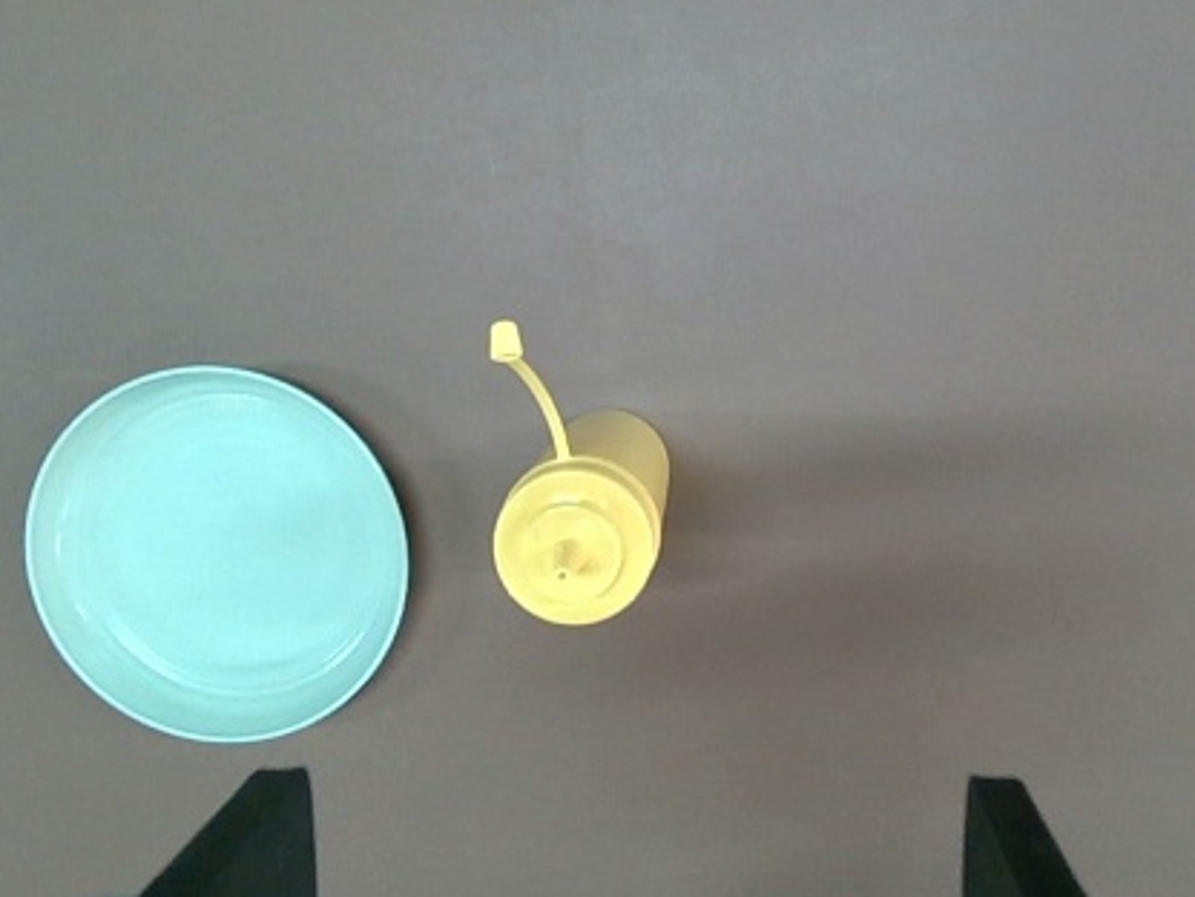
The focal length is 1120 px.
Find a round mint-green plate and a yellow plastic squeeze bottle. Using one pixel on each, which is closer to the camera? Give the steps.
Round mint-green plate: pixel (214, 524), depth ~ 58.3 cm
Yellow plastic squeeze bottle: pixel (578, 536), depth ~ 41.0 cm
Comparison: 41.0 < 58.3
Closer to the camera: yellow plastic squeeze bottle
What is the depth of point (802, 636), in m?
0.592
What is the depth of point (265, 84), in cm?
56.2
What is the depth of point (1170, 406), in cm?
57.3
